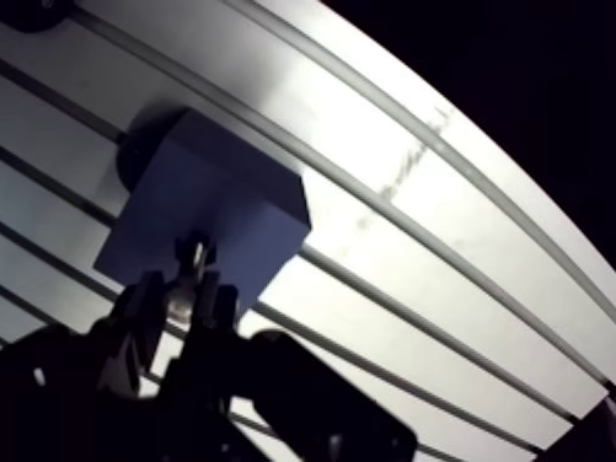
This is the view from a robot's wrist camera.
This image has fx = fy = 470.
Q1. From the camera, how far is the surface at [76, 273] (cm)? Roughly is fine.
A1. 29 centimetres

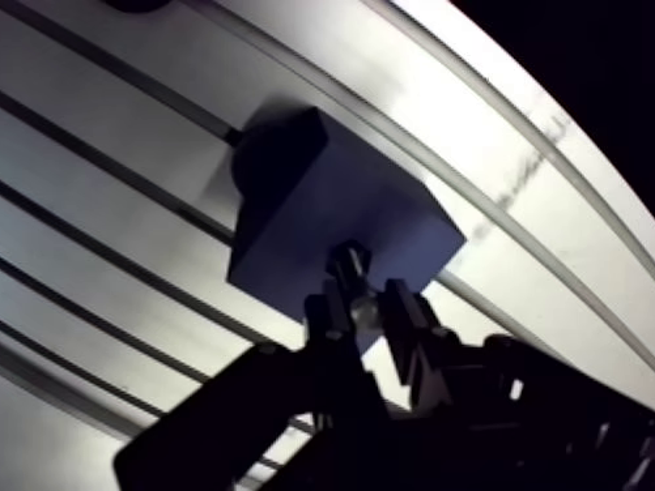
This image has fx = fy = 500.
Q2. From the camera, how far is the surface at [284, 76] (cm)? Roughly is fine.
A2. 24 centimetres

